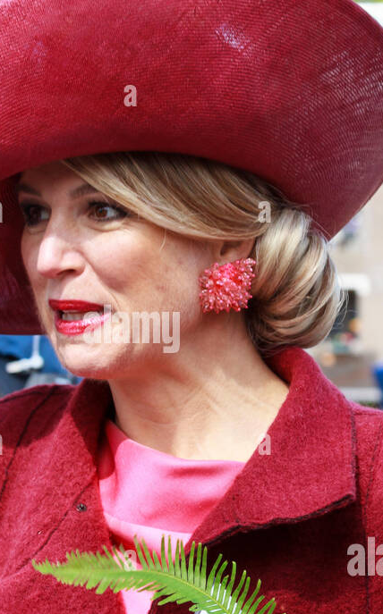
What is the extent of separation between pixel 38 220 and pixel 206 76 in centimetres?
34

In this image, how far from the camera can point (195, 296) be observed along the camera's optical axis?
7.65 ft

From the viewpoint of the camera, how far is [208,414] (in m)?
2.38

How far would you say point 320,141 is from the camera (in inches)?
94.9

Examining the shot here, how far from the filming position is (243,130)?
7.57 ft

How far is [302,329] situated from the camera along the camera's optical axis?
245 cm

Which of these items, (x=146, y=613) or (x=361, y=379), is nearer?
(x=146, y=613)

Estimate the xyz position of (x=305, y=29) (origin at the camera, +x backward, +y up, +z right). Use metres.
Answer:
(-2.26, 0.39, 0.16)

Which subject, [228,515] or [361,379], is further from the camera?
[361,379]

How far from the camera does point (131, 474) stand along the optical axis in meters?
2.36

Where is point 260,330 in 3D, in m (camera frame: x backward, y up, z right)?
(-2.47, -0.04, 0.11)

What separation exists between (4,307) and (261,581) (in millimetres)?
827

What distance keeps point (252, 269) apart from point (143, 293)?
0.22 m

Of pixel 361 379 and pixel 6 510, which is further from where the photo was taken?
pixel 361 379

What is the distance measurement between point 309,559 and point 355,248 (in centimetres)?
3448

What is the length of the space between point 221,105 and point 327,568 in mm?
670

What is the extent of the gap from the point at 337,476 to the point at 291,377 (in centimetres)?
28

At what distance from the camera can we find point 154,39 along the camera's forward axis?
220cm

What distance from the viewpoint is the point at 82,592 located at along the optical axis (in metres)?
2.13

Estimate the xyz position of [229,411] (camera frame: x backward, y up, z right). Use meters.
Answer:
(-2.38, -0.16, 0.06)

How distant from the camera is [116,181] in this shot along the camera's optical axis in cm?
225
